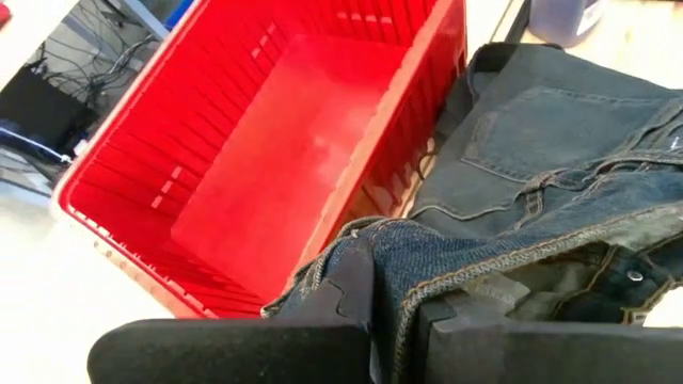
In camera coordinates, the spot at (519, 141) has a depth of 423 mm.
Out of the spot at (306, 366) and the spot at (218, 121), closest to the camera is the spot at (306, 366).
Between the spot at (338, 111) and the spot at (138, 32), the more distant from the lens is the spot at (138, 32).
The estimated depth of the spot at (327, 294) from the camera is 67 mm.
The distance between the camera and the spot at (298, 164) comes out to 622 mm.
